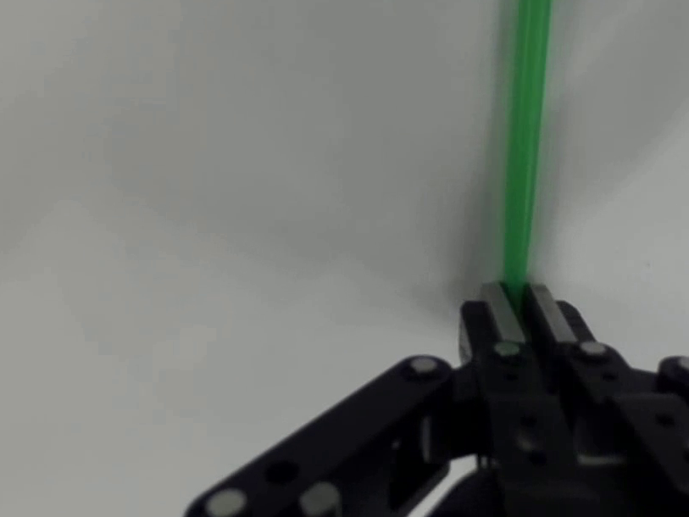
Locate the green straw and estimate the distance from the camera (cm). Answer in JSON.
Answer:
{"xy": [529, 119], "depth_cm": 14.6}

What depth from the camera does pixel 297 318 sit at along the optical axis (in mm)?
177

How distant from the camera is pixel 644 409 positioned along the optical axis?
94mm

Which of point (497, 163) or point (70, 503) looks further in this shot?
point (70, 503)

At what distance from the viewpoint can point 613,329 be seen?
164 millimetres

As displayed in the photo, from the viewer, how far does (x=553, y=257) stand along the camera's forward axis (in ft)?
0.53

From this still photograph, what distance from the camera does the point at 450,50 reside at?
0.15 meters

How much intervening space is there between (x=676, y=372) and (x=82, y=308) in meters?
0.16

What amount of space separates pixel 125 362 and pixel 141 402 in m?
0.01

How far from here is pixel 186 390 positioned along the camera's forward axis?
0.19 metres

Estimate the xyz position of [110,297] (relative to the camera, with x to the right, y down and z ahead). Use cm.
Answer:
(-6.9, 1.2, 18.2)

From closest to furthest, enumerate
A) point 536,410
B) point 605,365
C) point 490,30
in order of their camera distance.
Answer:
point 536,410, point 605,365, point 490,30

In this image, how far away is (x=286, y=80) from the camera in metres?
0.15

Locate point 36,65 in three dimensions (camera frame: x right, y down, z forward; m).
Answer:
(-0.081, -0.051, 0.163)

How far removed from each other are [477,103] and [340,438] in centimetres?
9.5

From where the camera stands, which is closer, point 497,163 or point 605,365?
point 605,365

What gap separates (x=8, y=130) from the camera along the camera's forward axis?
0.558 feet
